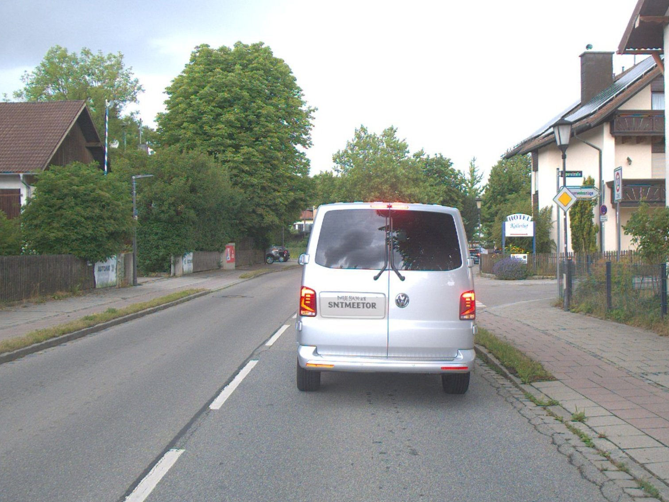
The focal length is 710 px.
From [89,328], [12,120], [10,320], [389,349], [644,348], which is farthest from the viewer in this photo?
[12,120]

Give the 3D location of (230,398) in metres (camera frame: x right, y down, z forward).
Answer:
(-1.06, 1.43, 7.34)

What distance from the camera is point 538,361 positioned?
9.04 metres

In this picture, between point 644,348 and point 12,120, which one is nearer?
point 644,348

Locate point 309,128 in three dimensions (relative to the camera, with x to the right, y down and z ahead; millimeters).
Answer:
(-1734, -8110, 49742)

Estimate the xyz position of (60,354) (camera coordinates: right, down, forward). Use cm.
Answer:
(-386, 138, 1020)

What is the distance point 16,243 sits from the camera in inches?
820

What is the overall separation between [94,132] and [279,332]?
32547 millimetres

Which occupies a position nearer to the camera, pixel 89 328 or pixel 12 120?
pixel 89 328

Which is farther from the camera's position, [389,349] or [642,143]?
[642,143]

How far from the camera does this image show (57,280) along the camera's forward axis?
1913 centimetres

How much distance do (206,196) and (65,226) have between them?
1306 centimetres

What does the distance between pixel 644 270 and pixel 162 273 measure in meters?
23.9

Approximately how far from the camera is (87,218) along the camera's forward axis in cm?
2069

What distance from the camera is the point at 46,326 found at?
43.0 feet

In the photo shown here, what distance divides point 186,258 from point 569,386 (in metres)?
28.1

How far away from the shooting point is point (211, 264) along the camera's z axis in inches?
1592

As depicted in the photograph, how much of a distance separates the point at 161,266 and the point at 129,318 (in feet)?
63.6

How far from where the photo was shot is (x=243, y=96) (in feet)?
151

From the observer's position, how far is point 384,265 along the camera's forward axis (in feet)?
22.7

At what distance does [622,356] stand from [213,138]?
123 feet

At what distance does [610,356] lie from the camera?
371 inches

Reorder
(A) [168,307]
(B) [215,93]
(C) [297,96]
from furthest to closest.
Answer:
(C) [297,96], (B) [215,93], (A) [168,307]
